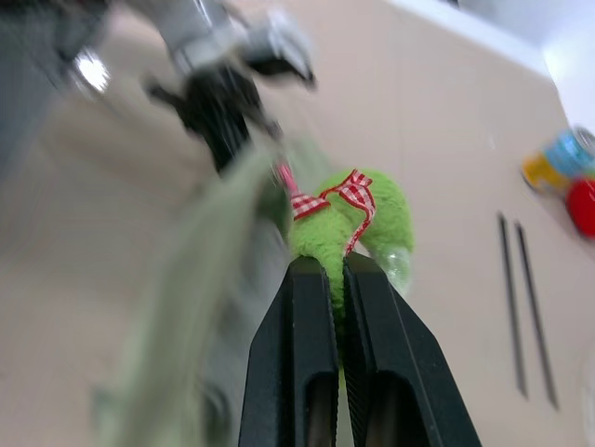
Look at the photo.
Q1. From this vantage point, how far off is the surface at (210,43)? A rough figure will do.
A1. About 30 centimeters.

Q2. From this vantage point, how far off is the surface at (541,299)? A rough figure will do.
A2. About 46 centimeters.

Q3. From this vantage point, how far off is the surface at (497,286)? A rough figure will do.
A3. About 44 centimeters.

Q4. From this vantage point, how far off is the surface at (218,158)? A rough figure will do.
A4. About 30 centimeters.

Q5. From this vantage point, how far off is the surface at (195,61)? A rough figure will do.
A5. About 29 centimeters.

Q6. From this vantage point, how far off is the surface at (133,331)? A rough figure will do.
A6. About 27 centimeters.

